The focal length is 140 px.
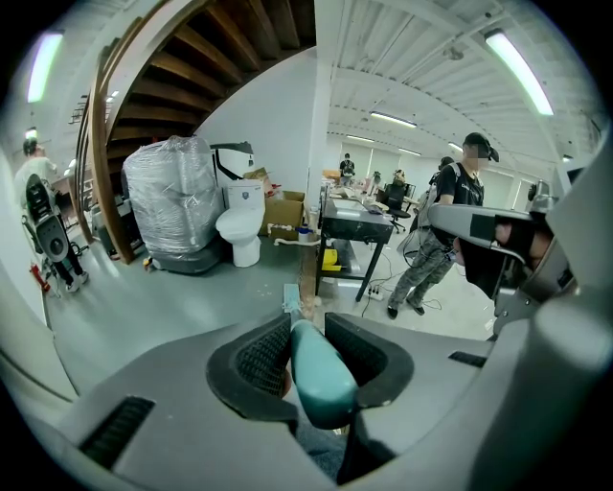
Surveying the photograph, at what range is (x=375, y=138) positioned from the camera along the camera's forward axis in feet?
17.31

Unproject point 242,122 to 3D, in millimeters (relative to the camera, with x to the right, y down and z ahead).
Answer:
(-857, -1671, 1572)

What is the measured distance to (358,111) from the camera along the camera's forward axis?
11.031 feet

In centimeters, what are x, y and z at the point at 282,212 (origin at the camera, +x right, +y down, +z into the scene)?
(-27.7, -37.4, 172.1)

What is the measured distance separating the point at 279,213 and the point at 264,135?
3.743 feet

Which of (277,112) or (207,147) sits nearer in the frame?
(207,147)

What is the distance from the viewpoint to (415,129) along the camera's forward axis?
3330mm

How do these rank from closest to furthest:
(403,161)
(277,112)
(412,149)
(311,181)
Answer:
(277,112), (311,181), (412,149), (403,161)

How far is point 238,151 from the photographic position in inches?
55.68

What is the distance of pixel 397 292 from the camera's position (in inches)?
51.70

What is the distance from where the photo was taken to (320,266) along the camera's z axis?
1.26 meters

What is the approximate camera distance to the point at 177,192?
83.2 centimetres

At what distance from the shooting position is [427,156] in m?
4.95

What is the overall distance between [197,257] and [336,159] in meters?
7.17

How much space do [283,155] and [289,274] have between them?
162.2cm

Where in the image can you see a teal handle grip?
(321,373)

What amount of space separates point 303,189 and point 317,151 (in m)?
1.19
